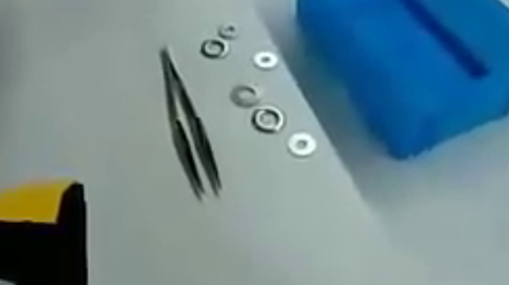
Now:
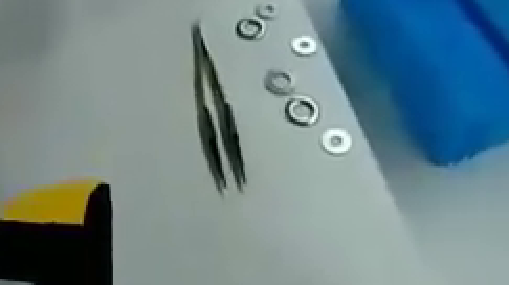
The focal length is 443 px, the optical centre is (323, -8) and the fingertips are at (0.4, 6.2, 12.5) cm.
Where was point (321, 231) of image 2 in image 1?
[294, 228]
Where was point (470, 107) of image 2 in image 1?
[425, 104]
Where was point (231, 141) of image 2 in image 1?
[205, 151]
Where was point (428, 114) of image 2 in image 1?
[386, 113]
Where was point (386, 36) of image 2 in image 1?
[342, 46]
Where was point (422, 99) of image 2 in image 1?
[379, 100]
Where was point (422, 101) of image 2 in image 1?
[379, 102]
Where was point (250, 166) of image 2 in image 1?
[223, 173]
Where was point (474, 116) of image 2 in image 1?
[429, 112]
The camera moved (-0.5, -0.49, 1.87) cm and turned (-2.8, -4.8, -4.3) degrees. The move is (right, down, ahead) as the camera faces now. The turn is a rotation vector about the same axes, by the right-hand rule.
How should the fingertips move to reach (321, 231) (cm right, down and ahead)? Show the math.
Same point in image 1: (294, 228)
Lens distortion: noticeable, but triangulation still works here
Without the rotation = (294, 228) rotated by (2.8, 4.8, 4.3) degrees = (315, 199)
Disparity in y = 199 - 231 = -32 px
Pixels from centre = 199 - (-8) = 207 px
Depth = (focal length * move down - pixels from centre * move ahead) / disparity = (443 * (-0.49) - 207 * 1.87) / (-32) = (-217.07 - 387.09) / (-32) = -604.16 / (-32) = 18.9 cm
Right of the camera: about -0.1 cm
Down from the camera: about 11.4 cm
Offset = (right, down, depth) - fingertips = (-0.1, 11.4, 18.9) - (0.4, 6.2, 12.5) = (-0.5, 5.2, 6.4) cm
If I closed now, would that point be between the fingertips? no
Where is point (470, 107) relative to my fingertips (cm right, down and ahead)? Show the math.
Same point in image 1: (425, 104)
Lens distortion: too large to triangulate
Depth by eye: about 19.0 cm
Right of the camera: about 6.7 cm
Down from the camera: about 5.3 cm
Offset = (right, down, depth) - fingertips = (6.7, 5.3, 19.0) - (0.4, 6.2, 12.5) = (6.3, -0.9, 6.5) cm
If I closed now, would that point be between the fingertips? no
